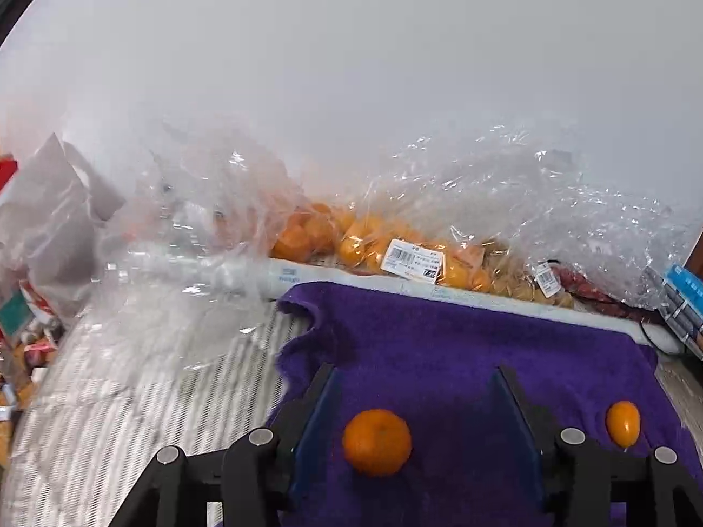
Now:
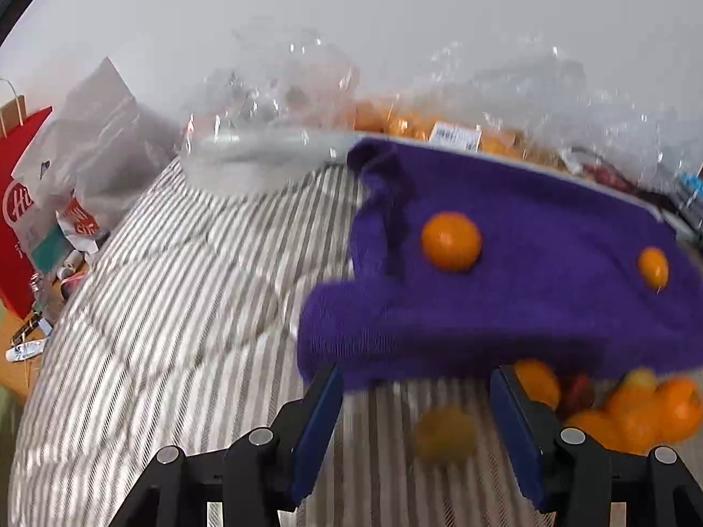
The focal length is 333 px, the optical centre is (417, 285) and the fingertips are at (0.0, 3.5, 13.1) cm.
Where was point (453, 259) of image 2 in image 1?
[377, 466]
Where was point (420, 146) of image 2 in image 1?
[365, 287]
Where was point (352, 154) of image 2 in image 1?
[284, 304]
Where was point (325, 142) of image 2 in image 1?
[258, 280]
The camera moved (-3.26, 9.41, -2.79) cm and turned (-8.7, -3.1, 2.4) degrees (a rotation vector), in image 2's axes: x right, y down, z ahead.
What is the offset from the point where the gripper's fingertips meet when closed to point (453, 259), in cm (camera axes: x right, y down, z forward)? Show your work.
Same point in image 1: (377, 466)
Lens distortion: too large to triangulate
Depth by eye ≈ 21.0 cm
Right of the camera = (x - centre x) · depth / focal length = (453 - 417) · 21.0 / 333 = 2.3 cm
Down from the camera = (y - centre y) · depth / focal length = (259 - 285) · 21.0 / 333 = -1.6 cm
From the fingertips = (right, down, depth) - fingertips = (2.3, -1.6, 21.0) - (0.0, 3.5, 13.1) = (2.3, -5.1, 7.9) cm
Between the fingers? no
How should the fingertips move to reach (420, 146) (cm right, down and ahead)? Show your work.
Same point in image 1: (365, 287)
Lens distortion: too large to triangulate
Depth by eye ≈ 28.7 cm
Right of the camera ≈ 0.4 cm
Down from the camera ≈ -12.8 cm
From the fingertips = (right, down, depth) - fingertips = (0.4, -12.8, 28.7) - (0.0, 3.5, 13.1) = (0.4, -16.3, 15.6) cm
Between the fingers? no
